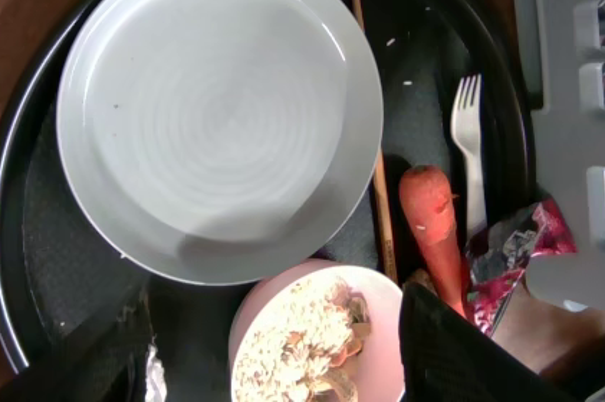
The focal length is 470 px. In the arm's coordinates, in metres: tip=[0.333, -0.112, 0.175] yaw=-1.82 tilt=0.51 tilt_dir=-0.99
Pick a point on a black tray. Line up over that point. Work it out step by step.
Black tray: at (55, 272)
Going straight down, the gripper lands at: (163, 176)
Error right in the picture ≈ -0.057 m
Error up in the picture ≈ -0.051 m
Picture right, in the arm's axes = (cos(yaw), sin(yaw)) = (cos(-1.82), sin(-1.82)) = (-0.247, -0.969)
Picture up, in the arm's axes = (-sin(yaw), cos(yaw)) = (0.969, -0.247)
Move = error right × picture right + error up × picture up = -0.057 × (-0.247, -0.969) + (-0.051) × (0.969, -0.247) = (-0.035, 0.068) m
Goal = tip + move = (0.333, -0.112) + (-0.035, 0.068) = (0.298, -0.044) m
Distance to move = √((-0.035)² + 0.068²) = 0.076 m
Lined up already (within 0.02 m)? 0.076 ≥ 0.02, so no
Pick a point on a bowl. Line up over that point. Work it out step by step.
Bowl: at (378, 379)
Going straight down, the gripper lands at: (163, 176)
Error right in the picture ≈ 0.133 m
Error up in the picture ≈ -0.136 m
Picture right, in the arm's axes = (cos(yaw), sin(yaw)) = (cos(-1.82), sin(-1.82)) = (-0.247, -0.969)
Picture up, in the arm's axes = (-sin(yaw), cos(yaw)) = (0.969, -0.247)
Move = error right × picture right + error up × picture up = 0.133 × (-0.247, -0.969) + (-0.136) × (0.969, -0.247) = (-0.165, -0.095) m
Goal = tip + move = (0.333, -0.112) + (-0.165, -0.095) = (0.168, -0.207) m
Distance to move = √((-0.165)² + (-0.095)²) = 0.190 m
Lined up already (within 0.02 m)? 0.190 ≥ 0.02, so no
